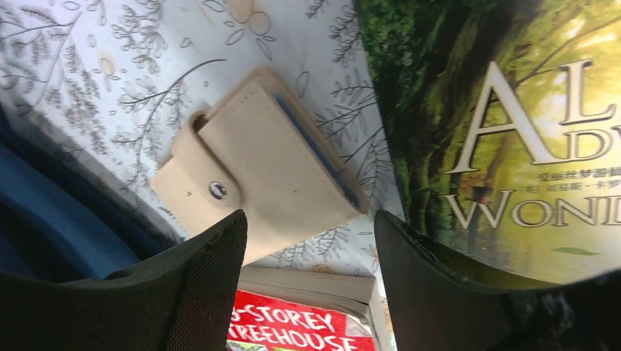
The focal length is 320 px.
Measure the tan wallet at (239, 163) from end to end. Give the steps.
True span ≈ 7.7 cm
Edges: (201, 111), (298, 242)
Apparent span = sqrt((298 - 201)^2 + (242 - 111)^2) = 163 px
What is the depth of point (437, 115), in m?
0.102
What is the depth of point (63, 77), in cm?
18.5
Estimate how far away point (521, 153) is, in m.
0.099
